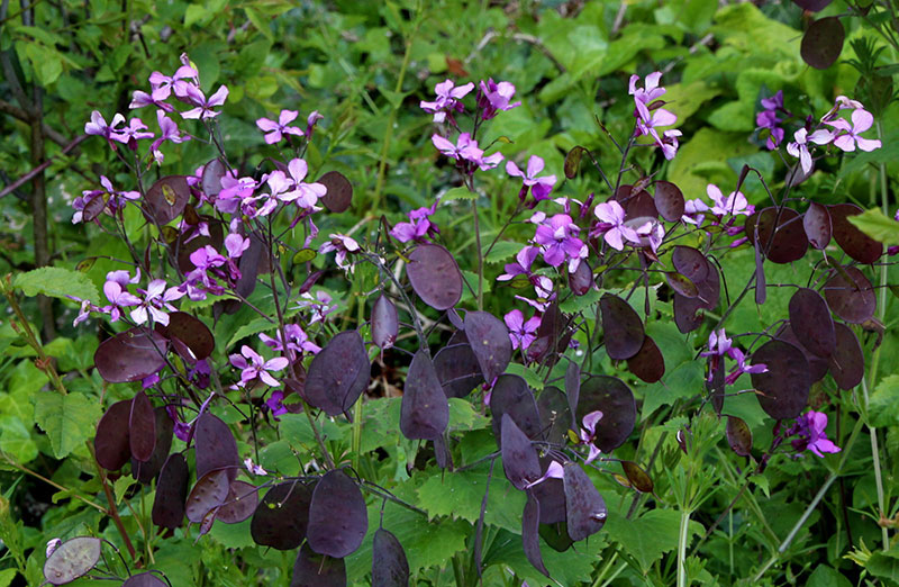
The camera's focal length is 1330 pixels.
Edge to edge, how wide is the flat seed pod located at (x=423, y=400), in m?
Approx. 0.019 meters

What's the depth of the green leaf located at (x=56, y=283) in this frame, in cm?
Approx. 68.8 centimeters

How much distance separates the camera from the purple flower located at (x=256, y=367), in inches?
Approx. 26.1 inches

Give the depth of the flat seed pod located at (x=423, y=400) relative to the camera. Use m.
Approx. 0.604 meters

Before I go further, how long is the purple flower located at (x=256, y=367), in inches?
Approx. 1.0 inches

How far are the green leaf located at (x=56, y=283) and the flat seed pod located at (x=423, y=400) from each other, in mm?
Approx. 216 millimeters

